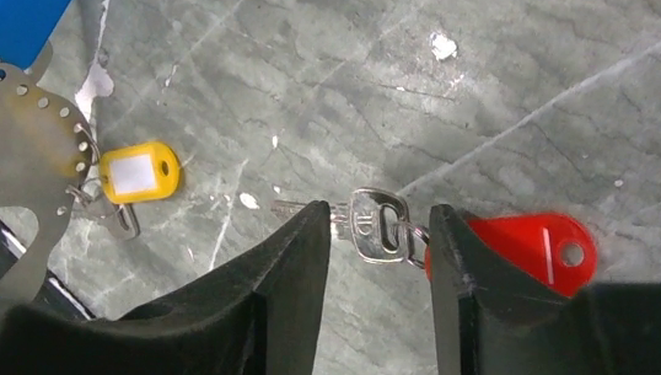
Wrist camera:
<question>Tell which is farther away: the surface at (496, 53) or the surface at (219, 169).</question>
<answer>the surface at (219, 169)</answer>
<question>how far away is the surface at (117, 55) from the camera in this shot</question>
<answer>~20.8 centimeters</answer>
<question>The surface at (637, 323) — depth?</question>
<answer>~3.1 centimeters</answer>
